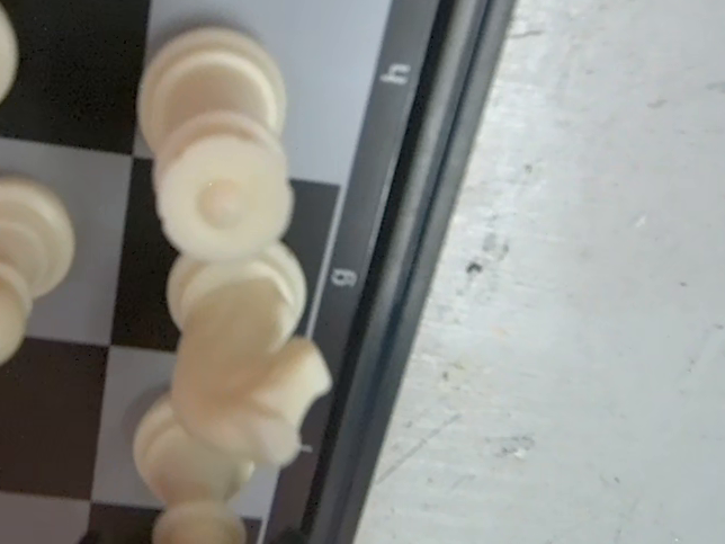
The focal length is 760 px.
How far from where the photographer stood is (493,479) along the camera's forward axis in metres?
0.16

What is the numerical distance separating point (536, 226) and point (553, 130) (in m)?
0.02

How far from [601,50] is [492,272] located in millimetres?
37

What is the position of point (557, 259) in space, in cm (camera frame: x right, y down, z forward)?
(3.0, -0.3, 13.8)

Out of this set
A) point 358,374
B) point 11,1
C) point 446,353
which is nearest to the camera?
point 11,1

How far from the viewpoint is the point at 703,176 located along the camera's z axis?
136 millimetres

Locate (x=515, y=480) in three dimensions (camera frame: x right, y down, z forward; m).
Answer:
(0.026, 0.035, 0.161)

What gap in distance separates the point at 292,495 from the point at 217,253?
0.07 meters

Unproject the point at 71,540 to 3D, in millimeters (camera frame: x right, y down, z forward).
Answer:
(-47, 40, 119)

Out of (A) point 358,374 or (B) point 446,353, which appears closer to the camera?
(A) point 358,374

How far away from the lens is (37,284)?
0.285ft

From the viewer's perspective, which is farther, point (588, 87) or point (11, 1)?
point (588, 87)

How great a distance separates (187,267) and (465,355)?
0.06 m

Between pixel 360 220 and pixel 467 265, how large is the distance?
0.04 m

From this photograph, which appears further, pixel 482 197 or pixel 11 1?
pixel 482 197

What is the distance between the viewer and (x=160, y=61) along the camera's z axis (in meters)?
0.08

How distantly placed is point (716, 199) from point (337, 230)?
69mm

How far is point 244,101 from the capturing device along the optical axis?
8.1 cm

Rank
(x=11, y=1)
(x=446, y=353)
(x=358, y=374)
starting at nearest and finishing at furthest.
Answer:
(x=11, y=1) < (x=358, y=374) < (x=446, y=353)

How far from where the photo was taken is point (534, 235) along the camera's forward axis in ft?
0.44

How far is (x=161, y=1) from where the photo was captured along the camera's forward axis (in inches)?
3.24

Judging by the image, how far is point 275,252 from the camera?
3.72 inches

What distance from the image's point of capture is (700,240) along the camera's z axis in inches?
5.58
